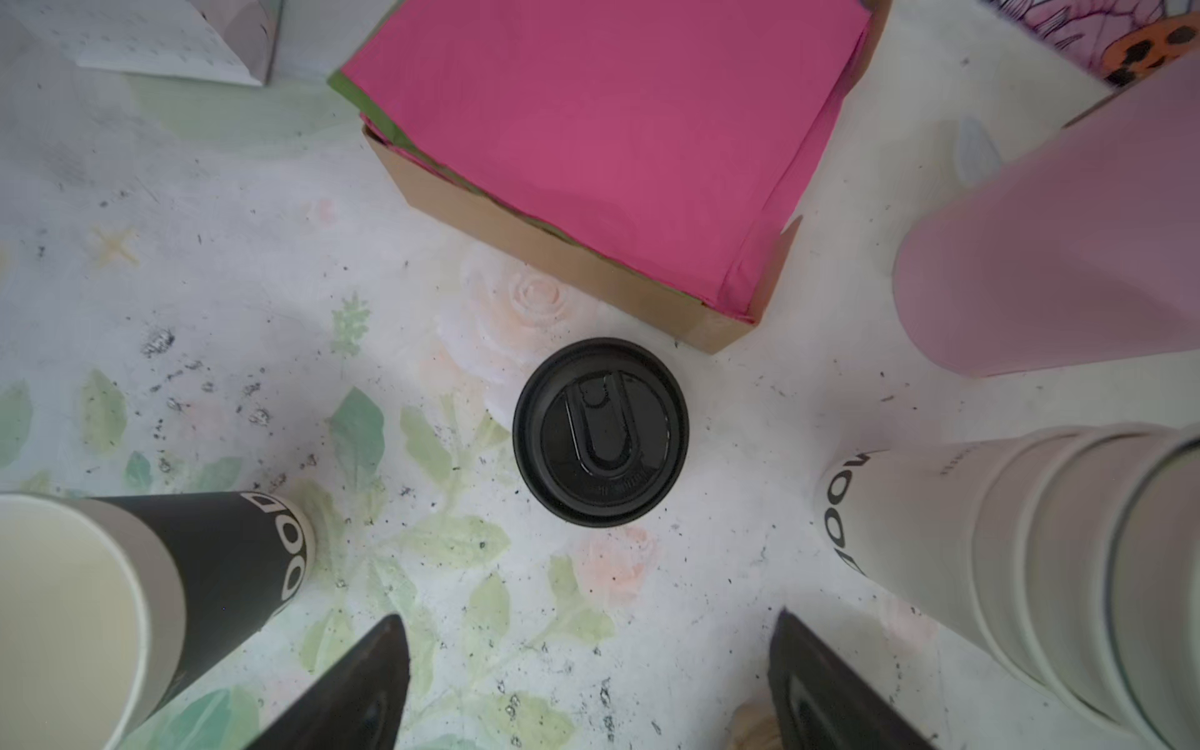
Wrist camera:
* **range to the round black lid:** 0.211 m
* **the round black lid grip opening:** 0.088 m
